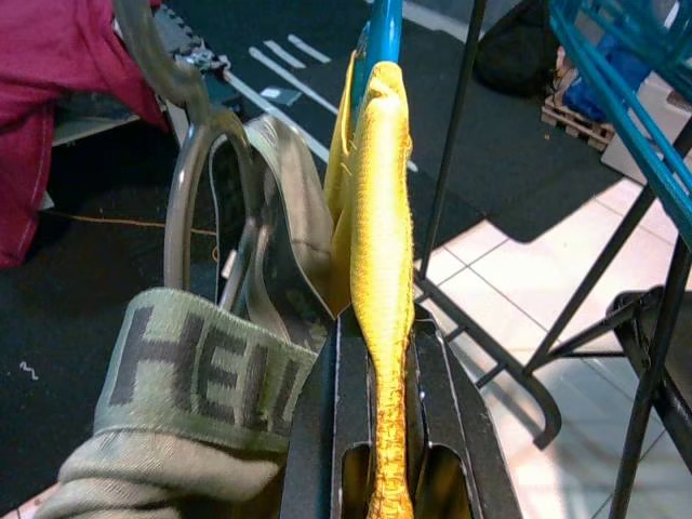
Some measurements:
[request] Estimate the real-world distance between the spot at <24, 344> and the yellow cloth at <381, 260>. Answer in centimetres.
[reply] Close to 99.3 centimeters.
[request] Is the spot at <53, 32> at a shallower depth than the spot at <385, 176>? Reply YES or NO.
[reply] NO.
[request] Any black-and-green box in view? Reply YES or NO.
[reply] NO.
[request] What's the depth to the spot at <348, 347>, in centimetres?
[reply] The depth is 7.7 centimeters.
